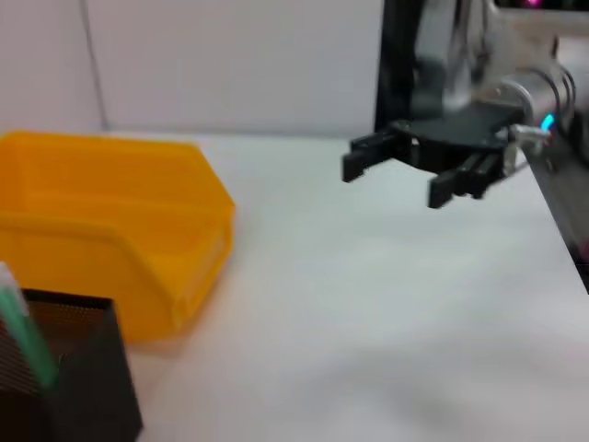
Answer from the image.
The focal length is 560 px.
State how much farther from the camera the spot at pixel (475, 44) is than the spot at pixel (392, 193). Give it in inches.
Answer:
64.4 inches
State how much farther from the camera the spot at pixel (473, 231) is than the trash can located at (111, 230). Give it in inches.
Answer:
8.0 inches
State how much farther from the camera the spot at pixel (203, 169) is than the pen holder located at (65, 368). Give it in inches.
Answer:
8.3 inches
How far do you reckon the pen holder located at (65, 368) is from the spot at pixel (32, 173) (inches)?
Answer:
11.7 inches
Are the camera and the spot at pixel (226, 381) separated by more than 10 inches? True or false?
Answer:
true
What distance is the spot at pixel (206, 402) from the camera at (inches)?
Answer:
15.4 inches
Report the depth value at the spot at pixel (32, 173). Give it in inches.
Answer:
20.5 inches
